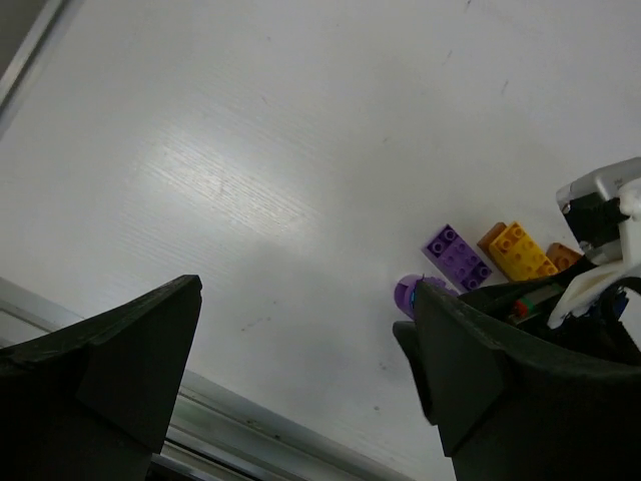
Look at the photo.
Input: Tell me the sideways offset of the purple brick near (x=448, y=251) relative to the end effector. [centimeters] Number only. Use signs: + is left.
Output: -12.1
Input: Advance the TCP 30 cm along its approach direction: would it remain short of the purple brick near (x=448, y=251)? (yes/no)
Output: no
